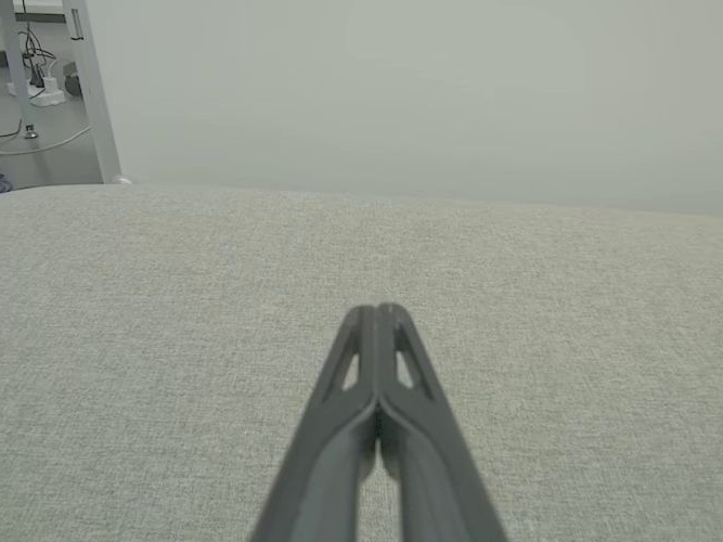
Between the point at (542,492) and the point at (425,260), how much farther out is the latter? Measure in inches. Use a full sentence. How much farther the point at (425,260) is than the point at (542,492) from the camera: 5.5in.
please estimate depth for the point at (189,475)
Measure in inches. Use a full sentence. The depth at the point at (189,475) is 8.7in.
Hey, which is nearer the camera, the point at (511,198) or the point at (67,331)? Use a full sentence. Of the point at (511,198) and the point at (67,331), the lower depth value goes to the point at (67,331).
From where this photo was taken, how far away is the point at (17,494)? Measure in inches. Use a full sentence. The range from the camera to the point at (17,494) is 8.3in.
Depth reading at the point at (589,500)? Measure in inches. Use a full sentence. The point at (589,500) lies at roughly 8.7in from the camera.
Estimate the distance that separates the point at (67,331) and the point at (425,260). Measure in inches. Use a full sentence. The straight-line distance between the point at (67,331) and the point at (425,260) is 8.9in.
